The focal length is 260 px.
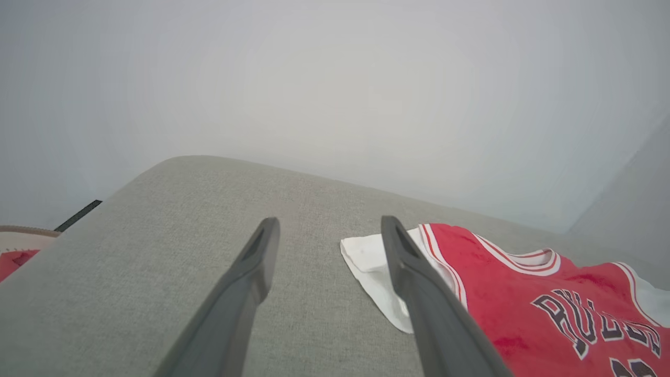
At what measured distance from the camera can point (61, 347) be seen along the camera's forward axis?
0.178 metres

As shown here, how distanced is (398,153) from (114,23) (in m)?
0.623

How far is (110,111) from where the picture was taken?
1.838ft

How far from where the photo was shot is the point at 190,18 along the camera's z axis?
0.456 m

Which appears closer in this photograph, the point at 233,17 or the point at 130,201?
the point at 130,201

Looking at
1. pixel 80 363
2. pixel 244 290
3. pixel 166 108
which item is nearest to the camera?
pixel 244 290

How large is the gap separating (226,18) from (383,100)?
0.332 m

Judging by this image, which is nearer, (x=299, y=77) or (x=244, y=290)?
(x=244, y=290)

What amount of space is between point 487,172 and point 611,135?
292 mm

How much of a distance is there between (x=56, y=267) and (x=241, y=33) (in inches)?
17.28

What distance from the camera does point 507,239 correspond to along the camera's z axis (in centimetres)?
37.9

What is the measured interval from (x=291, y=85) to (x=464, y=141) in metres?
0.401

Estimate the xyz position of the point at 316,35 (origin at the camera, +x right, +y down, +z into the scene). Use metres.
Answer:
(-0.030, -0.268, 0.468)

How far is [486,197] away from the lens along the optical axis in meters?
0.660

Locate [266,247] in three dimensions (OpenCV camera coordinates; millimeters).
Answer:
(-22, 22, 85)

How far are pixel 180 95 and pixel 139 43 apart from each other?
0.114 m

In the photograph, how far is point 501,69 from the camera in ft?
1.623

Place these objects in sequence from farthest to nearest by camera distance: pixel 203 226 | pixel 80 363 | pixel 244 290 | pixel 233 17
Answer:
pixel 233 17 > pixel 203 226 > pixel 80 363 > pixel 244 290

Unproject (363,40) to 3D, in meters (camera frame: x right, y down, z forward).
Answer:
(0.057, -0.260, 0.470)

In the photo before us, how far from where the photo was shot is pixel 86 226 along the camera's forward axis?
27.9 centimetres

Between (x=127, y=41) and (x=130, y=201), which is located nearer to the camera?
(x=130, y=201)

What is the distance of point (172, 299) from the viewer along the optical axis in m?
0.221

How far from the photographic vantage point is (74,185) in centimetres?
66.6
